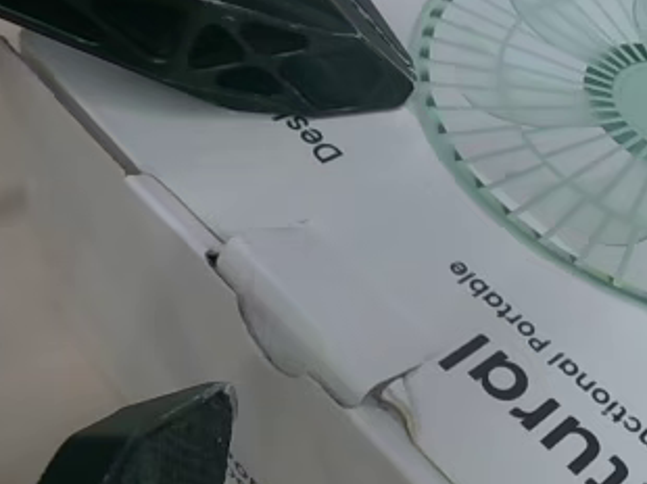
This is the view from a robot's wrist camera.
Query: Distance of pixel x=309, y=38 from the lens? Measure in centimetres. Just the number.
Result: 14.1
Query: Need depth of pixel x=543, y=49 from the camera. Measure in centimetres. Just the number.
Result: 17.3
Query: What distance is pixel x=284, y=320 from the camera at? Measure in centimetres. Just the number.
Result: 12.0
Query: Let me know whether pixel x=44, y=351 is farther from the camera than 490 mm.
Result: no
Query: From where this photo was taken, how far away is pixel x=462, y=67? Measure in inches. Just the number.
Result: 6.5
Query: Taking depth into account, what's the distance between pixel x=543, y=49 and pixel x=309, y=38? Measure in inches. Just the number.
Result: 2.3
